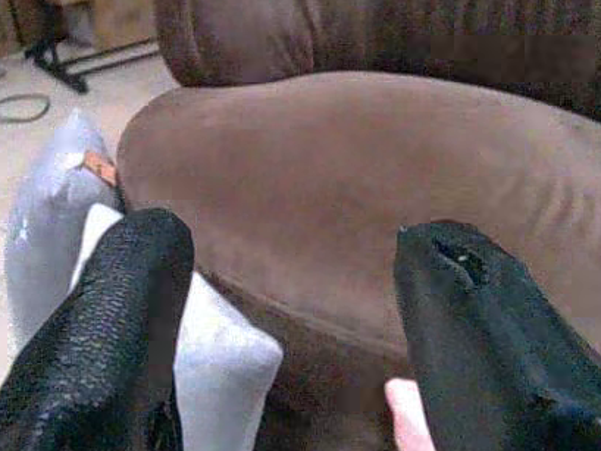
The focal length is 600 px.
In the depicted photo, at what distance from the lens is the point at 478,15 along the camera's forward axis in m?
0.84

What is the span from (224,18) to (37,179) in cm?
34.5

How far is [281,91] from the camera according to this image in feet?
2.70

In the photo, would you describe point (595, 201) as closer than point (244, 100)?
Yes

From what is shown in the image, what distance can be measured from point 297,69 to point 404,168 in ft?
1.20

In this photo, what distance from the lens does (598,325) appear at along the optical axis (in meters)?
0.49

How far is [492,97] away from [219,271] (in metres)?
0.47

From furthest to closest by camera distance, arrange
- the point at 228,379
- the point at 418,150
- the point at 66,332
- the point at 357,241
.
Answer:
the point at 418,150
the point at 357,241
the point at 228,379
the point at 66,332

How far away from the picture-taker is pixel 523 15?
31.82 inches

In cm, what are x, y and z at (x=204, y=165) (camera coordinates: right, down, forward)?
(-10.5, -6.6, 64.8)

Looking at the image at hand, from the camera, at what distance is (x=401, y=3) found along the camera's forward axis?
87.3cm

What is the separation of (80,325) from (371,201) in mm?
520

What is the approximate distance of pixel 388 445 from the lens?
23.02 inches

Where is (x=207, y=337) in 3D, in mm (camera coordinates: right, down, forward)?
(-76, 91, 486)

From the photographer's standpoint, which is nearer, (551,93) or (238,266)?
(238,266)

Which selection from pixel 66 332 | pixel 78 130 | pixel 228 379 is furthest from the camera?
pixel 78 130

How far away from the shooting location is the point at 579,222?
1.835ft

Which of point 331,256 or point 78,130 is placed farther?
point 78,130

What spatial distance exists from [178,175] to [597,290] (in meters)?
0.41

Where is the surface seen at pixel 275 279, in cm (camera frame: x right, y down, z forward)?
(-2.4, 4.9, 54.8)

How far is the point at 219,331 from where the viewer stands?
0.49 meters

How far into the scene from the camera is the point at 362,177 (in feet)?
1.98

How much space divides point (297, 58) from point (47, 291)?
0.50m
